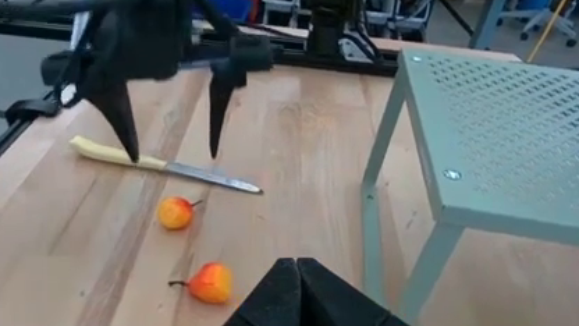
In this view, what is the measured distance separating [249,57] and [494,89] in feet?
0.632

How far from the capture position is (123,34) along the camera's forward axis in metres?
0.287

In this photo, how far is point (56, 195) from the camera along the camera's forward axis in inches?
16.40

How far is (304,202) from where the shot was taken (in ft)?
1.521

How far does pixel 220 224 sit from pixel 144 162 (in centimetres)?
11.9

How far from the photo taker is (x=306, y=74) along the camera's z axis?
732mm

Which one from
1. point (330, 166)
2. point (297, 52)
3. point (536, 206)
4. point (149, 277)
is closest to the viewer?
point (536, 206)

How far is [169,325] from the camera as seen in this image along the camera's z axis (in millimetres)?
319

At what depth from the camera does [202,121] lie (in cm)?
56.9

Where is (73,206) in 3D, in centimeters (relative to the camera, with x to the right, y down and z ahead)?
(-20.6, 4.1, 40.7)

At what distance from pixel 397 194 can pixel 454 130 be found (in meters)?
0.203

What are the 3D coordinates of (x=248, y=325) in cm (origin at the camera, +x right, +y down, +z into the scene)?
(-0.6, 2.5, 6.8)

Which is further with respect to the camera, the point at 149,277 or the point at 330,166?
the point at 330,166

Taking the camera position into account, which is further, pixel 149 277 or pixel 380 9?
pixel 380 9

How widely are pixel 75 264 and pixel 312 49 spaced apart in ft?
1.718

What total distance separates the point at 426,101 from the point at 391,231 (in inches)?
6.17

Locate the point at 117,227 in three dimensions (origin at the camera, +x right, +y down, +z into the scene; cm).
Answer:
(-15.7, 5.9, 39.4)

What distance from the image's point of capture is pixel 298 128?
587 mm

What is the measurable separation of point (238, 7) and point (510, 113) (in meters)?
2.248

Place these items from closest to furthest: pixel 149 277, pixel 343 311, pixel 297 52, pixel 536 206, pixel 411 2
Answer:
1. pixel 343 311
2. pixel 536 206
3. pixel 149 277
4. pixel 297 52
5. pixel 411 2

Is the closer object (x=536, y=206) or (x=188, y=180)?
(x=536, y=206)

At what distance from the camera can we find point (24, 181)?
0.427 meters

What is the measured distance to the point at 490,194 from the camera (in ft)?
0.806
